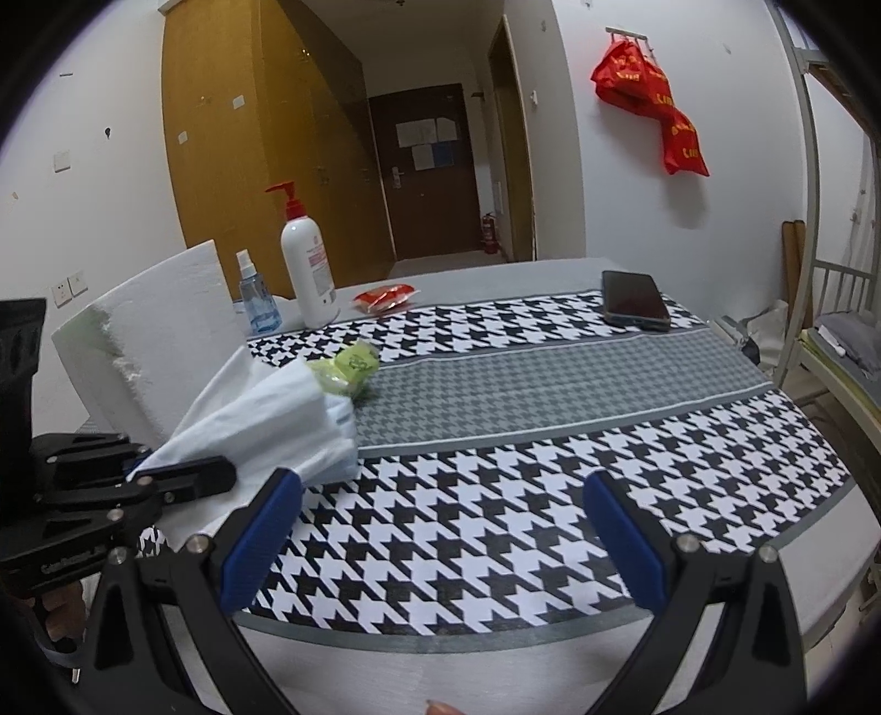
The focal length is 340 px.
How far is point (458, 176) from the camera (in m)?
3.296
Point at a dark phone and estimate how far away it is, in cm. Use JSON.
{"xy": [634, 300], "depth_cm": 33.7}
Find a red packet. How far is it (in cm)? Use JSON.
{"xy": [386, 297], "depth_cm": 41.7}
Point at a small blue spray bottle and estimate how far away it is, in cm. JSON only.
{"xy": [256, 300], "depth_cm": 43.5}
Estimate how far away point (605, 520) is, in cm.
8.9
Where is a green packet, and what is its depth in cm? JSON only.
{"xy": [347, 366], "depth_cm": 24.8}
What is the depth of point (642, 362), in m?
0.258
